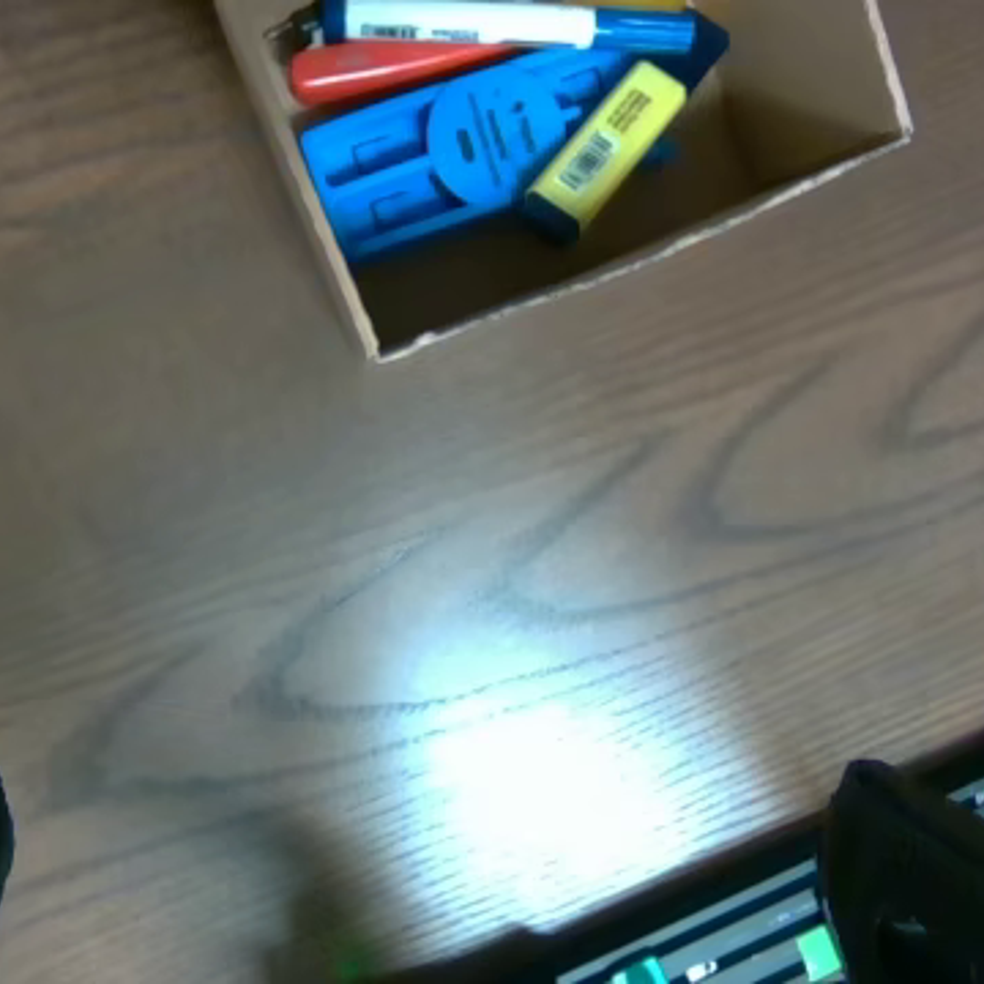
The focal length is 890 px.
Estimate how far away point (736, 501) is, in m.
0.40
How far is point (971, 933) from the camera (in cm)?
7.0
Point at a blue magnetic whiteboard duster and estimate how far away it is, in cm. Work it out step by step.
Location: (422, 162)
Opposite edges: (321, 199), (599, 99)
Size in pixels = √((599 - 321)² + (199 - 99)²) = 295 px
Real size ≈ 11.7 cm
Distance from the camera = focal length × real size / size in pixels = 890 × 11.7 / 295 = 35.3 cm
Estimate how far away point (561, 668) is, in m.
0.40
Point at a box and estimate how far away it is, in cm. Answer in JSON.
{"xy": [794, 113], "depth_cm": 33.5}
